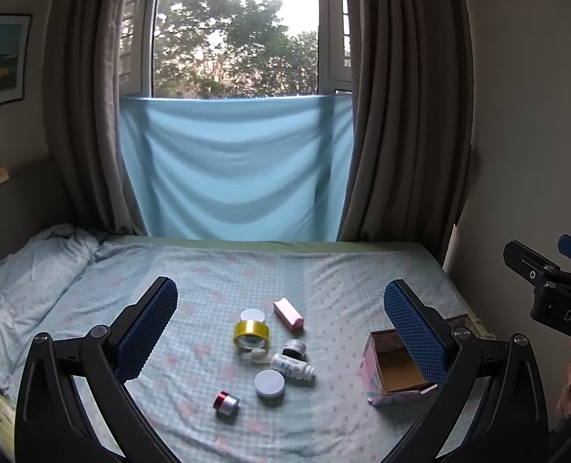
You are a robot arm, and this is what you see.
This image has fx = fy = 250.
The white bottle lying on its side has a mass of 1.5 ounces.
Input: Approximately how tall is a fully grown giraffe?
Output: About five metres
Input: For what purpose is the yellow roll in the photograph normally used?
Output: Sealing boxes and packages
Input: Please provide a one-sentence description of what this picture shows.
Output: A black two-fingered gripper is positioned above a bed on which a roll of yellow tape, several small containers and an open box are placed, with a curtained window behind.
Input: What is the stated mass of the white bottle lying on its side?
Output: The stated mass of the white bottle is 1.5 ounces.
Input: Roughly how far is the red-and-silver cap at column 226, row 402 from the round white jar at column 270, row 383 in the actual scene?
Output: 4.5 inches
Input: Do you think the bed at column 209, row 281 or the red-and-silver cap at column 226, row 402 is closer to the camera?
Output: the red-and-silver cap
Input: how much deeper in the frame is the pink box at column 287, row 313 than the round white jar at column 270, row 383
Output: 7.6 inches
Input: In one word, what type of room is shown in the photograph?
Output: Bedroom
